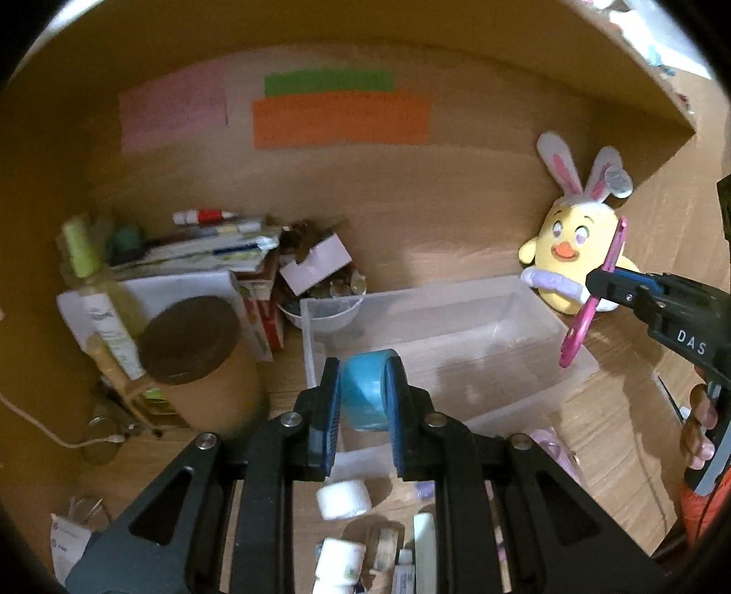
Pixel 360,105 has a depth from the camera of 0.266m.
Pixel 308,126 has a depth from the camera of 0.269m.
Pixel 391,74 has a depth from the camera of 0.248m.
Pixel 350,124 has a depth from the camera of 0.277m.
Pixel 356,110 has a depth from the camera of 0.269m.
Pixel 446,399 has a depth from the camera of 0.266m.
